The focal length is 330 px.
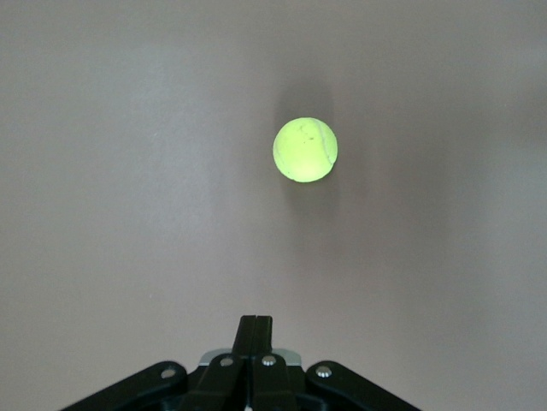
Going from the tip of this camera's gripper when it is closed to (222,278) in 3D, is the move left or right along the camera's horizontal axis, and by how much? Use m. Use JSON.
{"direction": "left", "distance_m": 0.052}

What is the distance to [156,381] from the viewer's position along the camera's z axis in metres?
0.104

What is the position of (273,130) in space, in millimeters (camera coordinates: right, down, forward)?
(-2, -84, 357)

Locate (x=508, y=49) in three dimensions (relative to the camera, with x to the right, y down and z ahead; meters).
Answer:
(0.244, -0.168, 0.345)

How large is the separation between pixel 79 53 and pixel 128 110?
0.074m

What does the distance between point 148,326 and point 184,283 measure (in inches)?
2.75

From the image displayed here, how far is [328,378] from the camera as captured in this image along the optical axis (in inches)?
4.15

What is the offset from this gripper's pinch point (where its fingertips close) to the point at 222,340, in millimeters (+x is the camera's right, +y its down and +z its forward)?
(-54, 95, 232)

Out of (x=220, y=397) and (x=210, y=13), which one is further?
(x=210, y=13)

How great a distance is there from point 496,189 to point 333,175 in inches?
7.34

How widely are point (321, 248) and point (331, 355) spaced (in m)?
0.136

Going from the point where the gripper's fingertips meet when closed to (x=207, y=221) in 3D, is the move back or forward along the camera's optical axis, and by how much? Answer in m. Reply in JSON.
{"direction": "forward", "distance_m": 0.207}

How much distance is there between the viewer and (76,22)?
1.091 feet

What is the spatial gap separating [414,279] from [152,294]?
307 mm

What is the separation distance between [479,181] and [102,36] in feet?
1.419

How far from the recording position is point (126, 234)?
37.2 centimetres

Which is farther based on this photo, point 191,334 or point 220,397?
point 191,334

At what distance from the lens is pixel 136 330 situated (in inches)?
15.41

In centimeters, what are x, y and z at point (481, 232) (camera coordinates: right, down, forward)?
(23.8, 2.7, 38.1)

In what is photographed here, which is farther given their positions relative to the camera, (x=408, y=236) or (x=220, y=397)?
(x=408, y=236)

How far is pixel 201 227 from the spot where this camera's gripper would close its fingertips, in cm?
22.5

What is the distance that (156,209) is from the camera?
36.8 centimetres

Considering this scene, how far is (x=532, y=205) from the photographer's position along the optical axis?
0.376 meters

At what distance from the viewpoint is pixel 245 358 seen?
0.401ft

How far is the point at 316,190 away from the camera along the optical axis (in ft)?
1.213
